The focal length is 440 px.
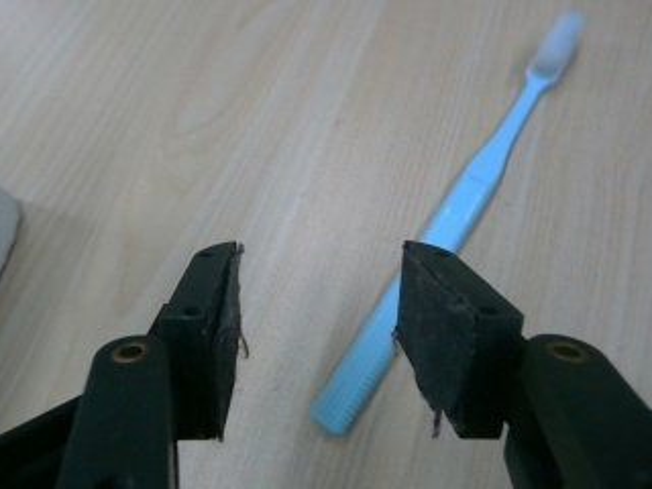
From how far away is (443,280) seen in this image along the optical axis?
0.083 meters

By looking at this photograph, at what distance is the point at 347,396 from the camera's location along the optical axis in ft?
0.467

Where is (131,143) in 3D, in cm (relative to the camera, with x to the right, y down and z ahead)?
(-9.3, -4.8, 20.2)

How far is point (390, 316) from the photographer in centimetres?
15.2

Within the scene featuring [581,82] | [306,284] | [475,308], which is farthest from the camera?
[581,82]

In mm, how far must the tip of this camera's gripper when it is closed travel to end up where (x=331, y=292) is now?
48

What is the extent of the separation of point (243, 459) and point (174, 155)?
5.13 inches

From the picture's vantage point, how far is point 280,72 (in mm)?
209

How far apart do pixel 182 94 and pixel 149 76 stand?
2.5 centimetres

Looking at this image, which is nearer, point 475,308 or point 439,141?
point 475,308

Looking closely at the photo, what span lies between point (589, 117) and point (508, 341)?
143 millimetres

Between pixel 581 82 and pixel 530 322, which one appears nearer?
pixel 530 322

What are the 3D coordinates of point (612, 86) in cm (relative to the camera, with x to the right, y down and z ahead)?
(11.1, -6.2, 18.2)

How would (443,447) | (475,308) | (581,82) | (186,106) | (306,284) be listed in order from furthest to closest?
1. (186,106)
2. (581,82)
3. (306,284)
4. (443,447)
5. (475,308)

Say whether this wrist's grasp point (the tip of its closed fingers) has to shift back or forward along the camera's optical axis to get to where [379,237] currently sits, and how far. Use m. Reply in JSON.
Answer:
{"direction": "forward", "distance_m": 0.054}

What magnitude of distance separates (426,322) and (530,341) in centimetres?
2.1

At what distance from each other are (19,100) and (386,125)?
0.198 meters

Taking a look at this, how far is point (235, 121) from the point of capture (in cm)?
20.0

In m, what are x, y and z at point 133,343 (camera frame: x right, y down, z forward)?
(-0.030, 0.015, 0.066)

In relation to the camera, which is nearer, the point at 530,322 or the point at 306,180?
the point at 530,322

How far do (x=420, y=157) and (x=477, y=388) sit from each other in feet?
0.395

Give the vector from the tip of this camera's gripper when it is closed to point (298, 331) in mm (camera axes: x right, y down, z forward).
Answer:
(-10, 24, 42)

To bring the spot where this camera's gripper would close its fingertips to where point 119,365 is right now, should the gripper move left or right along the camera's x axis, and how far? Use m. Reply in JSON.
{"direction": "left", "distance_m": 0.030}

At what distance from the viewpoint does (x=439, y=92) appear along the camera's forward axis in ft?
0.631

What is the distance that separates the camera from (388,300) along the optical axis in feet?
0.508

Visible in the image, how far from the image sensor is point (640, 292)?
148mm

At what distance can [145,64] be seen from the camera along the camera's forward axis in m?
0.222
